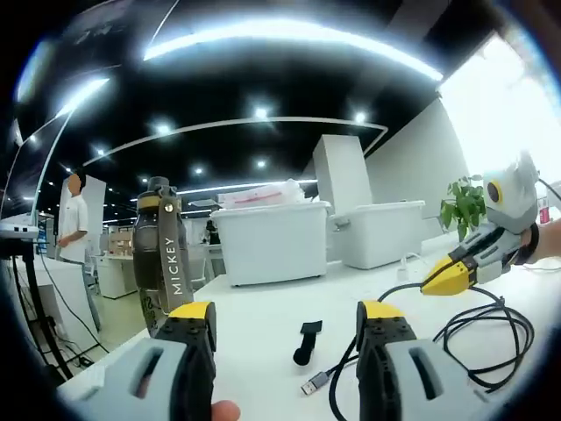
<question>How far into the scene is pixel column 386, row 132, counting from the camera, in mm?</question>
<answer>3120</answer>
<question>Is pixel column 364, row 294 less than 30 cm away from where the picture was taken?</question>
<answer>no</answer>
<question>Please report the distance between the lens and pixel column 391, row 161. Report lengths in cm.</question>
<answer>327.9</answer>
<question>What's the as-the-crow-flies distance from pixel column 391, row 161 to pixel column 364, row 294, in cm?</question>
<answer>371.3</answer>
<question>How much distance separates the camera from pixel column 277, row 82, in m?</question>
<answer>2.072</answer>
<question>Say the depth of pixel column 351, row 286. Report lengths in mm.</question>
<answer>484</answer>
